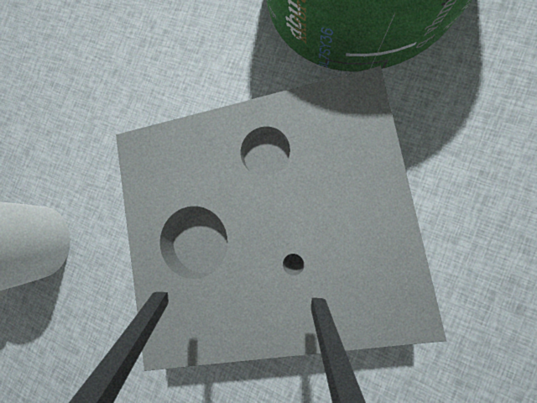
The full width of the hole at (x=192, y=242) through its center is 2.0 inches.
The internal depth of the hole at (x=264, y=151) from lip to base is 0.4 inches.
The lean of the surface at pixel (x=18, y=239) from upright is 2 degrees.
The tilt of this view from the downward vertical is 10 degrees.
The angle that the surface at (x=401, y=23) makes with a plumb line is 1 degree.
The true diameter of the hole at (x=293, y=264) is 0.6 inches.
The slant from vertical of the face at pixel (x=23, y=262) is 2 degrees.
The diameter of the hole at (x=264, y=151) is 1.4 inches.
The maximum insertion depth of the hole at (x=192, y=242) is 0.7 inches.
